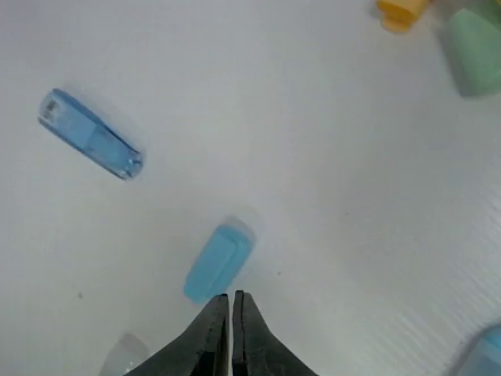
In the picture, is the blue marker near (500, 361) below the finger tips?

Yes.

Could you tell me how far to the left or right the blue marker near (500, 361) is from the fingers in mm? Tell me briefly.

That's 122mm to the right.

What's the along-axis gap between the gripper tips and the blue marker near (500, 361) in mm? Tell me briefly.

10mm ahead.

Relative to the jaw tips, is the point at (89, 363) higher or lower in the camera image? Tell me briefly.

The point at (89, 363) is lower in the camera image.

